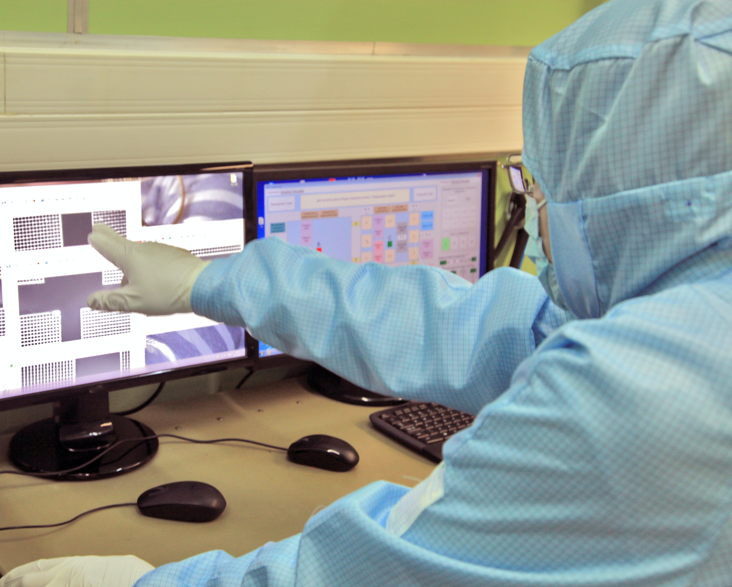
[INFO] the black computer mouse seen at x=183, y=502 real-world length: 0.12 m
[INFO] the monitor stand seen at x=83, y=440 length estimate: 0.21 m
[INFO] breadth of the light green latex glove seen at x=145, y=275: 0.09 m
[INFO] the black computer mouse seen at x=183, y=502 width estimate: 0.05 m
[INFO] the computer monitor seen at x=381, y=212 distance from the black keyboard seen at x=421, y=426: 0.36 m
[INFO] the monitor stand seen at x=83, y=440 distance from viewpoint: 1.56 m
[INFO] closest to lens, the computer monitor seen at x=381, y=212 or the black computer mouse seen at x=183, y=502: The black computer mouse
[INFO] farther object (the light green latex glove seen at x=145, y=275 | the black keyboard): The black keyboard
